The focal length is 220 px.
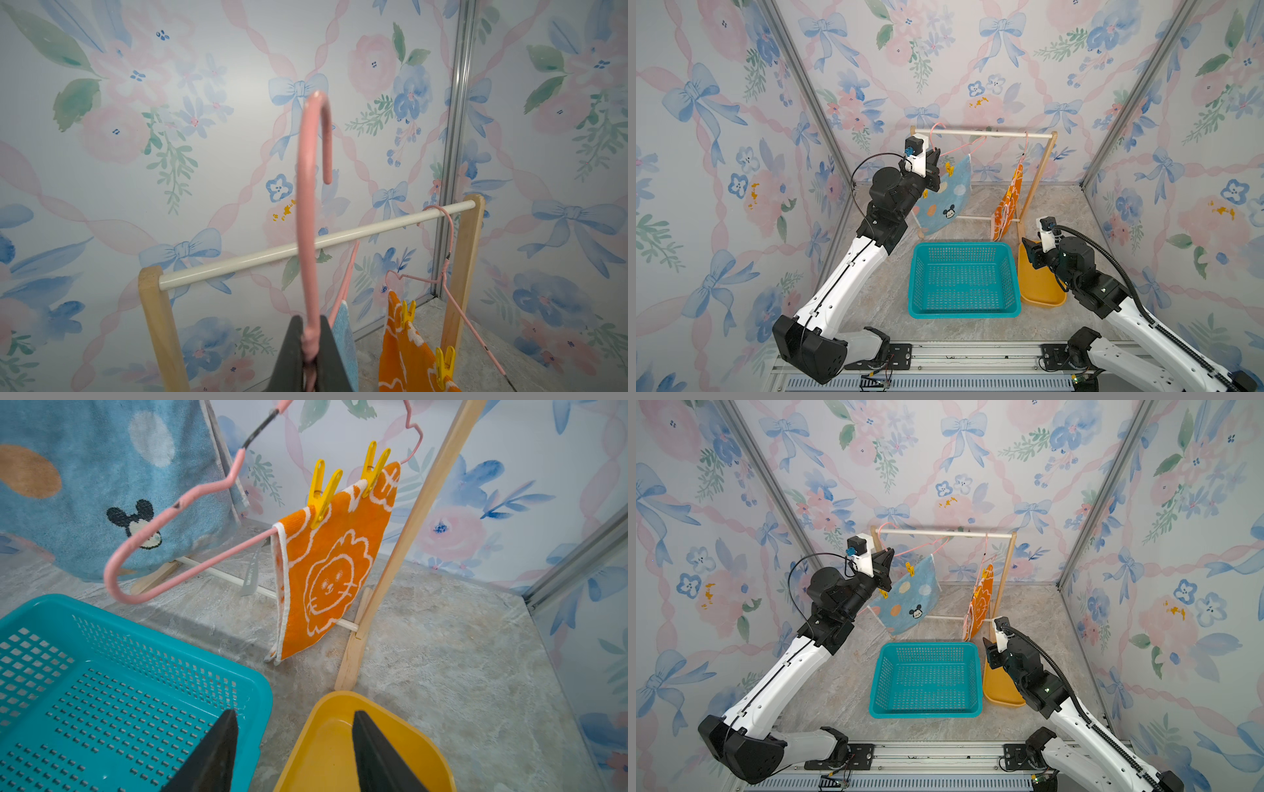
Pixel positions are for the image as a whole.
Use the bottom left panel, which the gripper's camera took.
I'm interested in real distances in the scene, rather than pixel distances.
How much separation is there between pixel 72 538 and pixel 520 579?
0.828 metres

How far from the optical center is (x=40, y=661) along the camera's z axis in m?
0.305

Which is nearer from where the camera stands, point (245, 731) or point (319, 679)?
point (245, 731)

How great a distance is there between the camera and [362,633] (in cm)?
38.3

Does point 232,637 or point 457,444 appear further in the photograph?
point 232,637

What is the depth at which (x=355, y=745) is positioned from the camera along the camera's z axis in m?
0.093

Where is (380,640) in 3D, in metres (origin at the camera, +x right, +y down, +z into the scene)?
(0.150, 0.078, 0.411)

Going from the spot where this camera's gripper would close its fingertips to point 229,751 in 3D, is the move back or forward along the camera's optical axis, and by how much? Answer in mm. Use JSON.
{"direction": "back", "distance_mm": 23}

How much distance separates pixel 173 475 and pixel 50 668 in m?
0.317

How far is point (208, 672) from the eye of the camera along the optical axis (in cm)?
27.2

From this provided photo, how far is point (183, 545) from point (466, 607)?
554mm

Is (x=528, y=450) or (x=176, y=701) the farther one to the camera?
(x=528, y=450)

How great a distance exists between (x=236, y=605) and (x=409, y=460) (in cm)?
44.4

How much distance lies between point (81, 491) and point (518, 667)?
2.311 ft

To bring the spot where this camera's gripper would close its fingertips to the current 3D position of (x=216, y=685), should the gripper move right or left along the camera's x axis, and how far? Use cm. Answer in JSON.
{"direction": "left", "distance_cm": 10.6}

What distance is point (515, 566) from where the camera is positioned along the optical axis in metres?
0.505

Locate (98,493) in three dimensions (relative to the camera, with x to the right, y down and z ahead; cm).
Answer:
(-23.7, -11.2, 25.7)

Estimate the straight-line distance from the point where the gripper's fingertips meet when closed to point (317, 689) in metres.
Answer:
0.272

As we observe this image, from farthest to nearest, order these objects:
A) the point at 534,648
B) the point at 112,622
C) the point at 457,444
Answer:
1. the point at 534,648
2. the point at 112,622
3. the point at 457,444

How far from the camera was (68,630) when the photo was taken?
31.8cm

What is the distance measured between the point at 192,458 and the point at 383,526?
282 millimetres

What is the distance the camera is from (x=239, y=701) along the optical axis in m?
0.281

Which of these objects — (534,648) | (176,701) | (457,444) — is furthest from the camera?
(534,648)

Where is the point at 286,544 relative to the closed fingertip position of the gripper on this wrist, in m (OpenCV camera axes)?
(-0.013, -0.095, 0.106)

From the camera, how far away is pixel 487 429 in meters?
0.377

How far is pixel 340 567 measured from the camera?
0.341 m

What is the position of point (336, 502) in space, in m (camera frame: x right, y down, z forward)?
(0.040, -0.095, 0.238)
